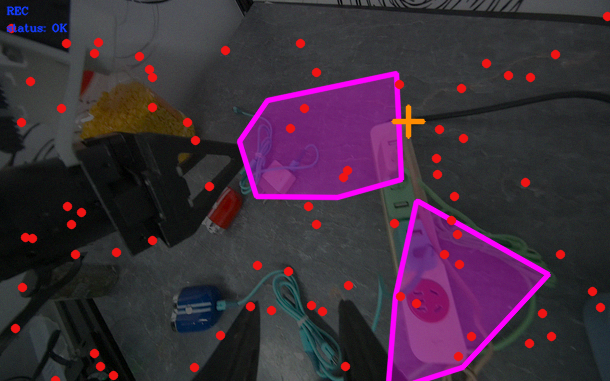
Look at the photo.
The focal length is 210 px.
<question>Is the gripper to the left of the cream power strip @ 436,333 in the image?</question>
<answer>Yes</answer>
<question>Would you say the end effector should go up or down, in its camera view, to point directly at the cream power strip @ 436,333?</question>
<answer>In the picture, down.</answer>
